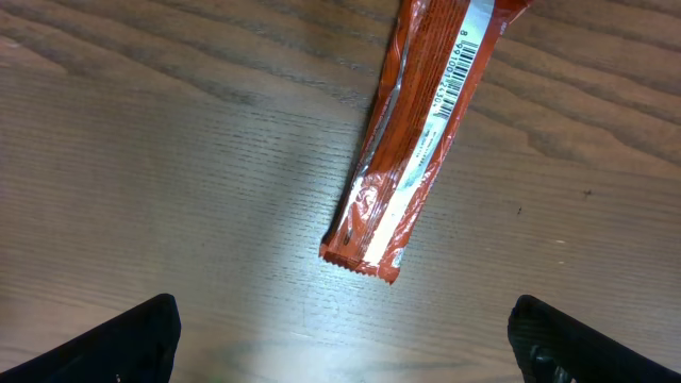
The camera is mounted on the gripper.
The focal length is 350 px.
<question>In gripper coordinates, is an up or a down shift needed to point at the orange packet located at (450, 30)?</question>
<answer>up</answer>
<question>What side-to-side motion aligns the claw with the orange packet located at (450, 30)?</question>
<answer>right 4.2 cm</answer>
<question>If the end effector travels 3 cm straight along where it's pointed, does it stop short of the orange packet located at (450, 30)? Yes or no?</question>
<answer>yes</answer>
